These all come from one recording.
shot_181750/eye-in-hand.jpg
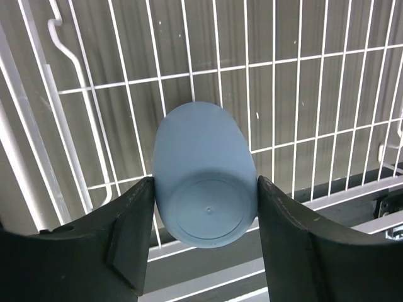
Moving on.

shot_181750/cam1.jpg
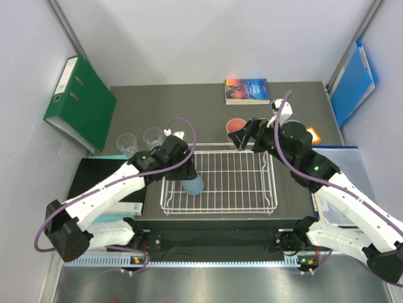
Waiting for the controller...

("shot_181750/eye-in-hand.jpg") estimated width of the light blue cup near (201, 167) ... 5.6 centimetres
